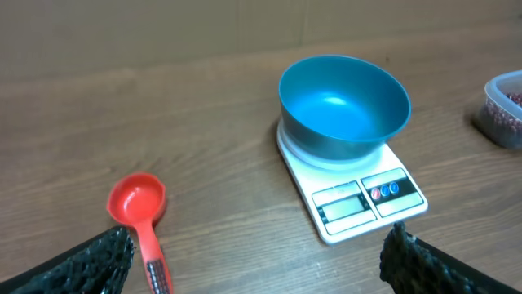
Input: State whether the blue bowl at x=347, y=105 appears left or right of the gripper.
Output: right
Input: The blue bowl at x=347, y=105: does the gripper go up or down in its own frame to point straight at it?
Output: down
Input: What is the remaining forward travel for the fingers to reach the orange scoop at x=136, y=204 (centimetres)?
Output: 19.2
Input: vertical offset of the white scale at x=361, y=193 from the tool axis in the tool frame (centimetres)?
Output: 13.0 down
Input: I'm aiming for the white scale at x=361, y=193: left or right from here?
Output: right
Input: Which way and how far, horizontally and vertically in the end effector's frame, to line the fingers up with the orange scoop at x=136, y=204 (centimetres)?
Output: 15.5 to the left, 13.5 down
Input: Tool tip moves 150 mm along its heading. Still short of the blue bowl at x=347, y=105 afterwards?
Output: Yes
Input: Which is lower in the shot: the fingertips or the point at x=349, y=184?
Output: The fingertips
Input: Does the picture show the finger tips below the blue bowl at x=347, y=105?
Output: Yes
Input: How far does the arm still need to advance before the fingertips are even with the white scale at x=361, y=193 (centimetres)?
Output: 20.9
